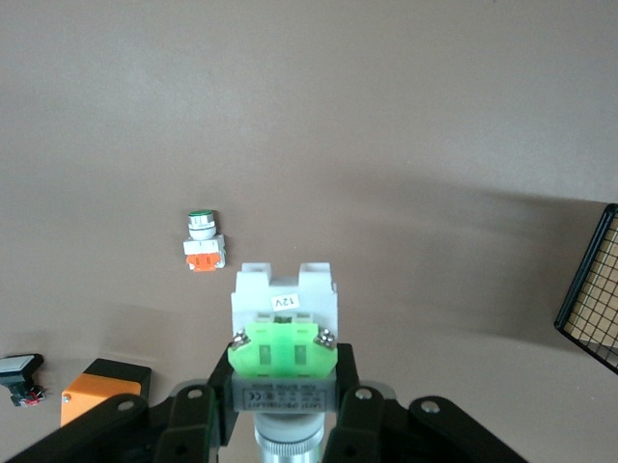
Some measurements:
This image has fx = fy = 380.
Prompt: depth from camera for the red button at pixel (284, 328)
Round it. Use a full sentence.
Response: The red button at pixel (284, 328) has a depth from the camera of 13cm.

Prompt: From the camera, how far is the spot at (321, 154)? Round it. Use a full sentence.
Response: The camera is separated from the spot at (321, 154) by 40cm.

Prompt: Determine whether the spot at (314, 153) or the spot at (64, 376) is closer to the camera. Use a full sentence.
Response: For the spot at (314, 153) versus the spot at (64, 376), closer to the camera is the spot at (314, 153).

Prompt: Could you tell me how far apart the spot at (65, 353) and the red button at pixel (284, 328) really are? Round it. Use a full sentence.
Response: The spot at (65, 353) and the red button at pixel (284, 328) are 46cm apart.

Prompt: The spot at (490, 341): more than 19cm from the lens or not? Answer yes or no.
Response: Yes.

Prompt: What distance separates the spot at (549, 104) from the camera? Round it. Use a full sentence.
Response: Along the camera's viewing axis, the spot at (549, 104) is 39cm out.

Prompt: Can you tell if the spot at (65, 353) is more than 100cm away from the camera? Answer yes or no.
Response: No.

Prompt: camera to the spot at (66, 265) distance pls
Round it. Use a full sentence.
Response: The spot at (66, 265) lies at roughly 43cm from the camera.

